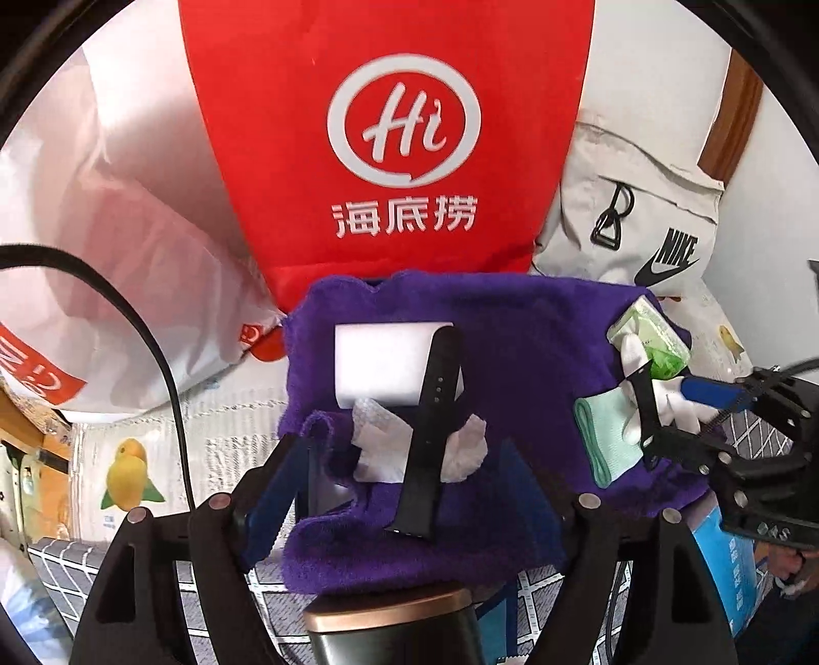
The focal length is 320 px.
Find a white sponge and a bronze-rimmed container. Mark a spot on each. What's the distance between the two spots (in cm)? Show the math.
White sponge: at (384, 358), depth ≈ 19.4 cm
Bronze-rimmed container: at (389, 621), depth ≈ 9.9 cm
Difference across the image ≈ 11.2 cm
Depth difference = 19.4 - 9.9 = 9.5 cm
Total distance = sqrt(difference across the image^2 + depth difference^2) = sqrt(11.2^2 + 9.5^2) = 14.7 cm
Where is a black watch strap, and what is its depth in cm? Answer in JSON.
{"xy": [432, 435], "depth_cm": 17.7}
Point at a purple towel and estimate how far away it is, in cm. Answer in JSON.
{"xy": [537, 358], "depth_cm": 23.5}
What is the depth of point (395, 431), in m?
0.18
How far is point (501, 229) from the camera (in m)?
0.21
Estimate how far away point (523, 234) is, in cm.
21.6
